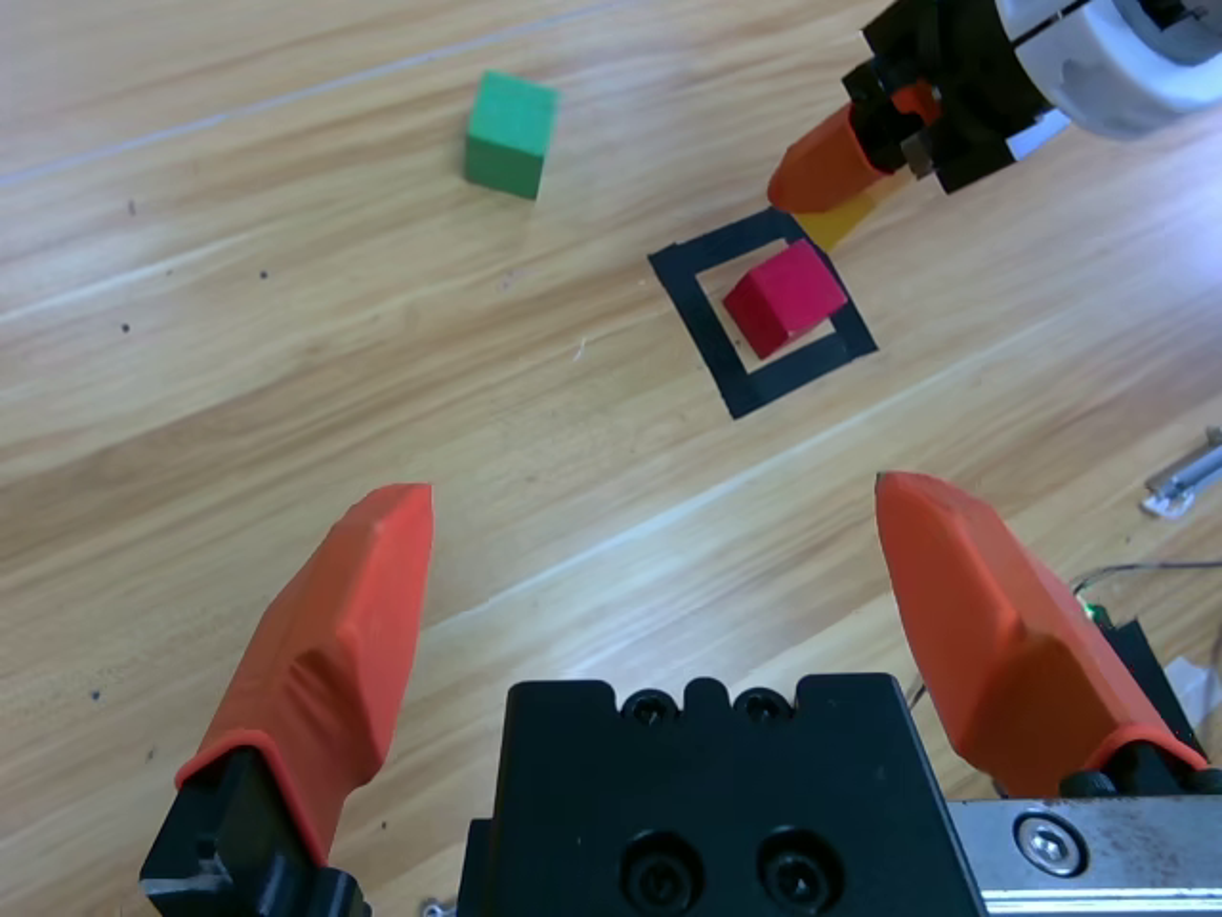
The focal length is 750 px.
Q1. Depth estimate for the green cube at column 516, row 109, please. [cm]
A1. 37.2cm or so.

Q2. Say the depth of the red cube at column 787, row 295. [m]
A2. 0.382m or so.

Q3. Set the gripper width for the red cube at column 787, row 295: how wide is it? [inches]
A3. Around 2.1in across.

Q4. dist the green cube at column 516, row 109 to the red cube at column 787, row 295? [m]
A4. About 0.164m.

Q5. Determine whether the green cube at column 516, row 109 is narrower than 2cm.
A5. No.

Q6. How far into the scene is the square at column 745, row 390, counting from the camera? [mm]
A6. That's 410mm.

